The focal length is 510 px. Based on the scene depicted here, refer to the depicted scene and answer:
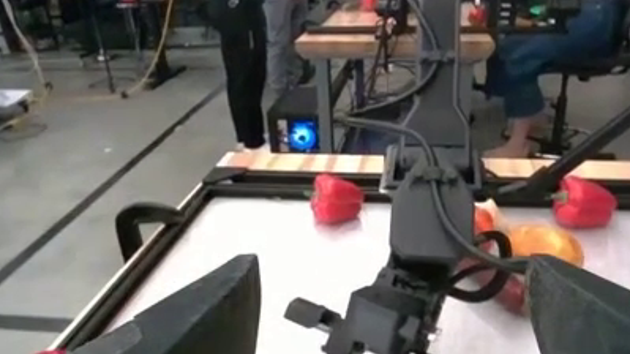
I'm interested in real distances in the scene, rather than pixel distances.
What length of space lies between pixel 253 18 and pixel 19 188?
1658 millimetres

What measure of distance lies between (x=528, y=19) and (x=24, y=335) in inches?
88.33

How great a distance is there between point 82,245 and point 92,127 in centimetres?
169.2

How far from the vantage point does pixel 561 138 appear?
2.895m

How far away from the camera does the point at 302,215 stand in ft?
2.559

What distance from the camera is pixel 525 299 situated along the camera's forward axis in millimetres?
539

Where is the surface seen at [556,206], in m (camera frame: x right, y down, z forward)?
(0.349, 0.042, 0.714)

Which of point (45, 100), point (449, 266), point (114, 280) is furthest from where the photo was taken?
point (45, 100)

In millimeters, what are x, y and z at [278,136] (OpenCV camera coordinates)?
(-167, -189, 2449)

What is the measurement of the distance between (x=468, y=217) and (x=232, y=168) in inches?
24.96

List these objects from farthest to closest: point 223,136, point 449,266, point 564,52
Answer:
1. point 223,136
2. point 564,52
3. point 449,266

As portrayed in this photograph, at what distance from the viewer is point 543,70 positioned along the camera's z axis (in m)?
2.119

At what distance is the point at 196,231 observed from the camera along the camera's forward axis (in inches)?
30.04

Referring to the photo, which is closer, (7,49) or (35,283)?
(35,283)

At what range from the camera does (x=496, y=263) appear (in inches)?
12.97

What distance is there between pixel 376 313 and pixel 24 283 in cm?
218.3

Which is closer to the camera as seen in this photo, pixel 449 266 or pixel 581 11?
pixel 449 266

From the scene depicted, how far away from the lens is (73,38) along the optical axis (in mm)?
4849

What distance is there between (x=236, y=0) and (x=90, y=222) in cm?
128.0

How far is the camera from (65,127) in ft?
12.614

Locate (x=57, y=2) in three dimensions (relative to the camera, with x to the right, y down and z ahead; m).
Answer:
(-2.245, -1.526, 4.636)

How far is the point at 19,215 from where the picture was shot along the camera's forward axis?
8.755ft

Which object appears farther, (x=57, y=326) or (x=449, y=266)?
(x=57, y=326)
